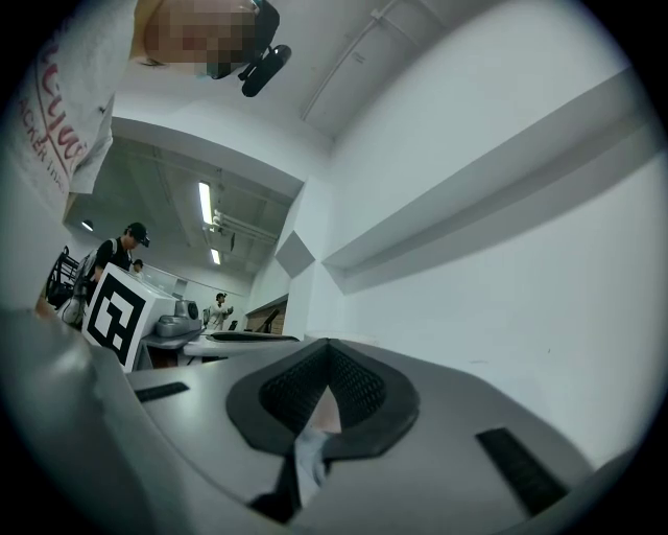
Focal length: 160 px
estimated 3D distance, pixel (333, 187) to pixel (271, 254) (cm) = 240.8
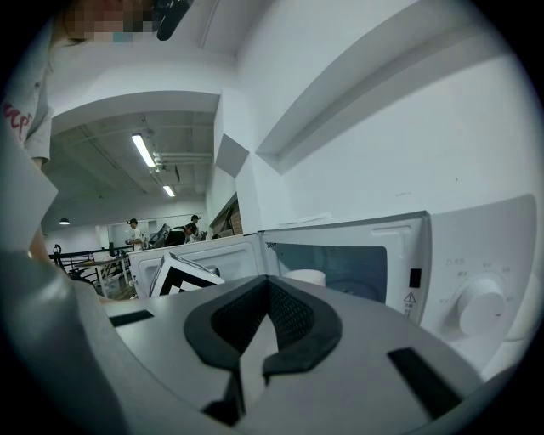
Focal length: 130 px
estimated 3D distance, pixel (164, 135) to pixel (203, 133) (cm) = 88.3
